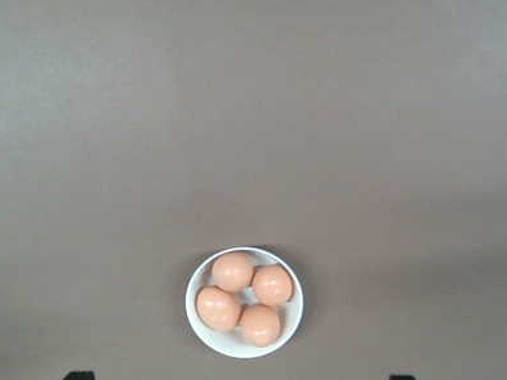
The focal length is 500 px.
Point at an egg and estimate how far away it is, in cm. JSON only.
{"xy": [231, 267], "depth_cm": 49.3}
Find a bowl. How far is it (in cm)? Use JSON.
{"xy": [231, 344], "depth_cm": 52.3}
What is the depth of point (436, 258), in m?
0.548
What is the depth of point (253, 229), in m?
0.540
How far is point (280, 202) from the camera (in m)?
0.535
